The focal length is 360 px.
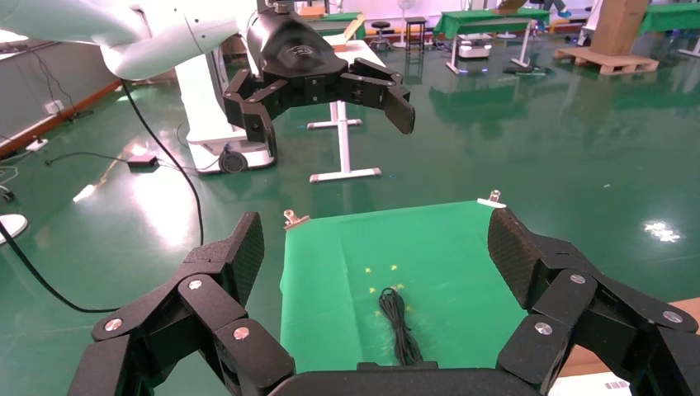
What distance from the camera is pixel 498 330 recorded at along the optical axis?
26.77 inches

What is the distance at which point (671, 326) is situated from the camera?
84 millimetres

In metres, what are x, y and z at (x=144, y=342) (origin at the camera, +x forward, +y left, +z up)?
(0.088, 0.052, -0.035)

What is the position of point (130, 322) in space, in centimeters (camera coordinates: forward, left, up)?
(8.7, 5.4, -2.9)

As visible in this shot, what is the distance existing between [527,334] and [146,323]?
9.0 centimetres

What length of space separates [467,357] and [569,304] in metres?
0.62

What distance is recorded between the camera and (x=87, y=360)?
76mm

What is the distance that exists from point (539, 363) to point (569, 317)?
0.78 inches

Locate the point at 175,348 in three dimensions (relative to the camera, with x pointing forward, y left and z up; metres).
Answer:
(0.096, 0.047, -0.039)

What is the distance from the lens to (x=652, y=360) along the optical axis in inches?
3.30

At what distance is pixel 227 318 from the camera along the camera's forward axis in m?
0.09

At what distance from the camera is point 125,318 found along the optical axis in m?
0.09

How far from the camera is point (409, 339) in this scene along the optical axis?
2.190ft

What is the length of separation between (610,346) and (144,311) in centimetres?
12.2

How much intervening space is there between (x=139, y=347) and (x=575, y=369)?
710 millimetres

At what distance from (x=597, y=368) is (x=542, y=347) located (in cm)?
69.0

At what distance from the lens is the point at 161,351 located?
0.304ft

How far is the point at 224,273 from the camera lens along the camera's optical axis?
11.0 cm
